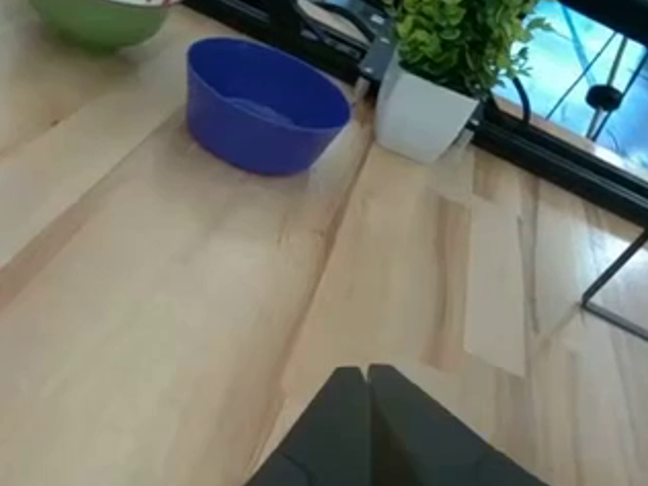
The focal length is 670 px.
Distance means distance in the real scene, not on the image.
Point (52, 50) and point (138, 9) are 2.8 in apart.
Of point (281, 380) and point (470, 199), the one farther from the camera is point (470, 199).
Point (52, 50) is at a depth of 18.5 in.
Point (281, 380) and point (513, 407) are 5.4 in apart.
The distance from the camera to point (138, 9) is 17.8 in.
The image puts point (111, 405) at a depth of 10.3 in.
